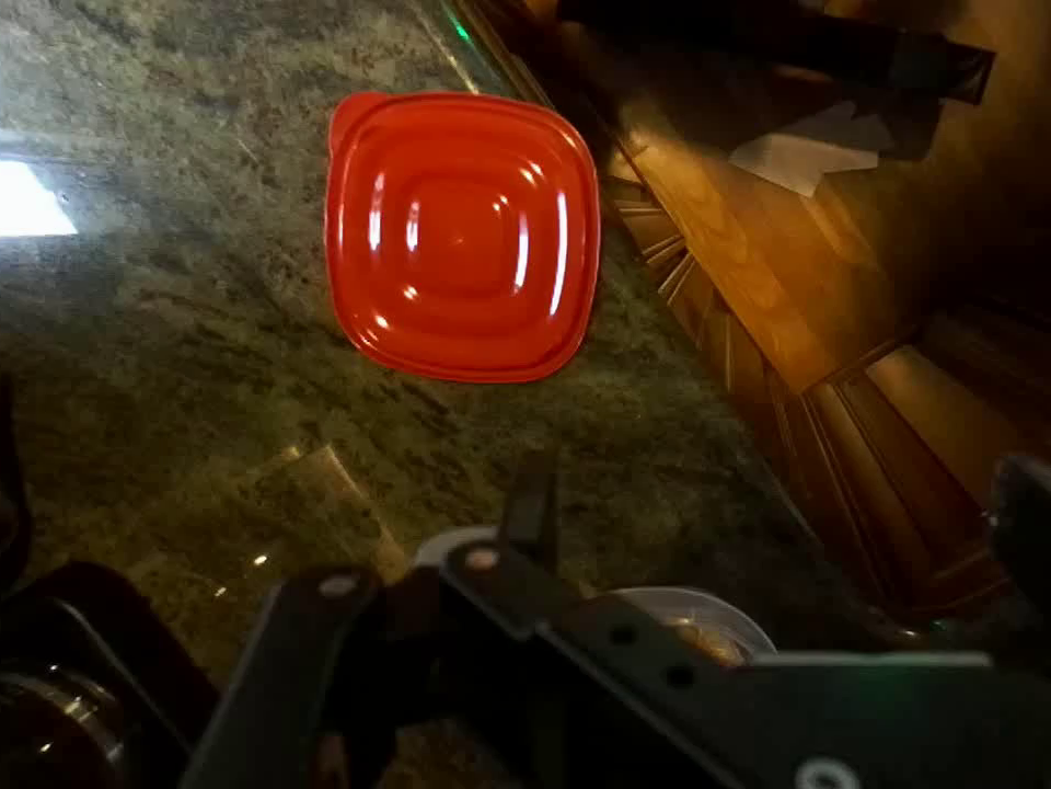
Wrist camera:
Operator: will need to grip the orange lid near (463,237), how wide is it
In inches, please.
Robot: about 6.4 in
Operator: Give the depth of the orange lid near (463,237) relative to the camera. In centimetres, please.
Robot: about 46.7 cm
